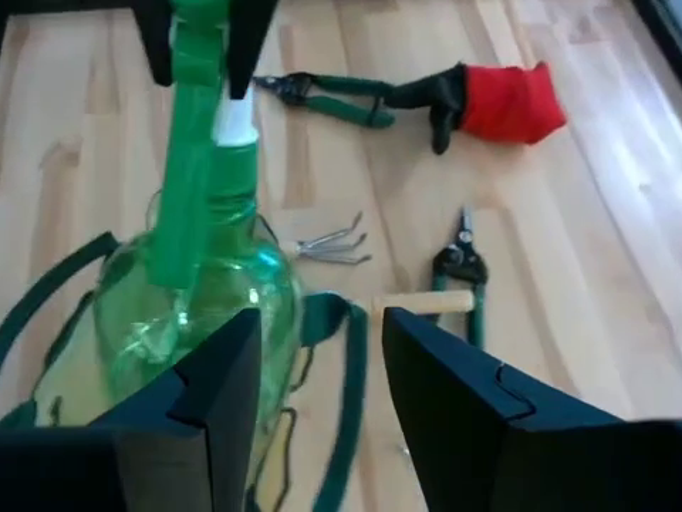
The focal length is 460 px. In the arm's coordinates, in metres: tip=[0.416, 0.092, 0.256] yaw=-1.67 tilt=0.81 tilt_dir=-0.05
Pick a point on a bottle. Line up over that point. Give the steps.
Bottle: pixel (208, 300)
Going straight down, the gripper lands at: (320, 431)
Offset right in the image ≈ -0.037 m
Offset up in the image ≈ 0.020 m
Image right, in the arm's axes = (cos(yaw), sin(yaw)) = (cos(-1.67), sin(-1.67)) = (-0.099, -0.995)
Image up, in the arm's axes = (-sin(yaw), cos(yaw)) = (0.995, -0.099)
Move = offset right × image right + offset up × image up = -0.037 × (-0.099, -0.995) + 0.020 × (0.995, -0.099) = (0.024, 0.035) m
New position = tip + move = (0.416, 0.092) + (0.024, 0.035) = (0.440, 0.127) m
Length of the move = √(0.024² + 0.035²) = 0.042 m
Lined up already (within 0.02 m)? 0.042 ≥ 0.02, so no
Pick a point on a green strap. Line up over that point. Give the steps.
Green strap: pixel (353, 377)
Going straight down, the gripper lands at: (320, 431)
Offset right in the image ≈ 0.017 m
Offset up in the image ≈ 0.016 m
Image right, in the arm's axes = (cos(yaw), sin(yaw)) = (cos(-1.67), sin(-1.67)) = (-0.099, -0.995)
Image up, in the arm's axes = (-sin(yaw), cos(yaw)) = (0.995, -0.099)
Move = offset right × image right + offset up × image up = 0.017 × (-0.099, -0.995) + 0.016 × (0.995, -0.099) = (0.014, -0.018) m
New position = tip + move = (0.416, 0.092) + (0.014, -0.018) = (0.430, 0.074) m
Length of the move = √(0.014² + (-0.018)²) = 0.023 m
Lined up already (within 0.02 m)? 0.023 ≥ 0.02, so no
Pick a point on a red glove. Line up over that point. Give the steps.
Red glove: pixel (503, 100)
Going straight down, the gripper lands at: (320, 431)
Offset right in the image ≈ 0.176 m
Offset up in the image ≈ 0.281 m
Image right, in the arm's axes = (cos(yaw), sin(yaw)) = (cos(-1.67), sin(-1.67)) = (-0.099, -0.995)
Image up, in the arm's axes = (-sin(yaw), cos(yaw)) = (0.995, -0.099)
Move = offset right × image right + offset up × image up = 0.176 × (-0.099, -0.995) + 0.281 × (0.995, -0.099) = (0.262, -0.203) m
New position = tip + move = (0.416, 0.092) + (0.262, -0.203) = (0.678, -0.111) m
Length of the move = √(0.262² + (-0.203)²) = 0.331 m
Lined up already (within 0.02 m)? 0.331 ≥ 0.02, so no
